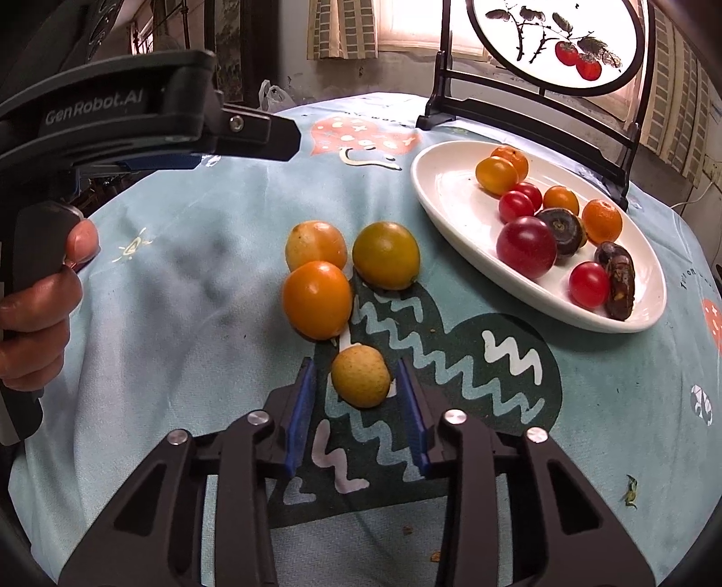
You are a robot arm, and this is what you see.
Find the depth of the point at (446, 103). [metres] 0.380
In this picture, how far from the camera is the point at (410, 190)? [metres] 0.235
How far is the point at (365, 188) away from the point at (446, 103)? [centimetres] 31.6
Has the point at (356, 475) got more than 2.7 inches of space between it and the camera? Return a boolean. true
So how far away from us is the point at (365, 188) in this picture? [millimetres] 234
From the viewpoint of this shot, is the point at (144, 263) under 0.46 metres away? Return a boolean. true
